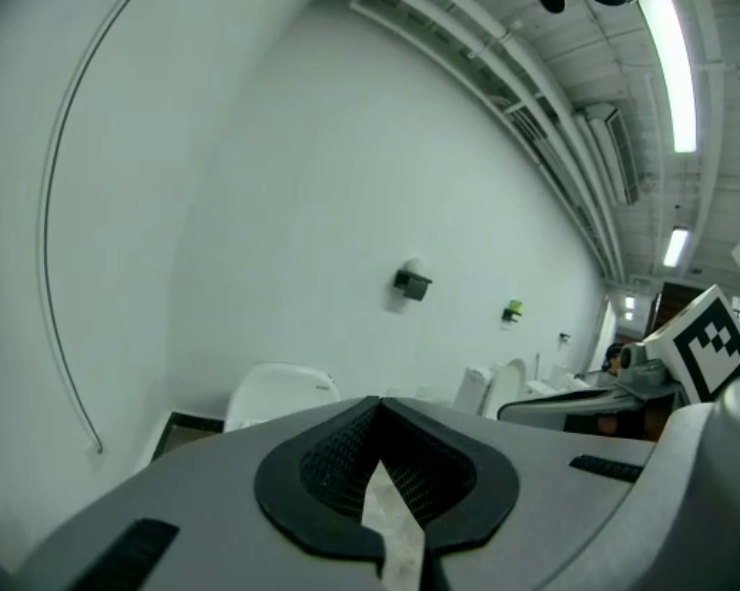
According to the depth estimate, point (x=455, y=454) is six centimetres from the camera.
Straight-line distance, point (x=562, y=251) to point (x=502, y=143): one hundred fifty-three centimetres.
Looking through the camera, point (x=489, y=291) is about one hundred forty-nine centimetres away.
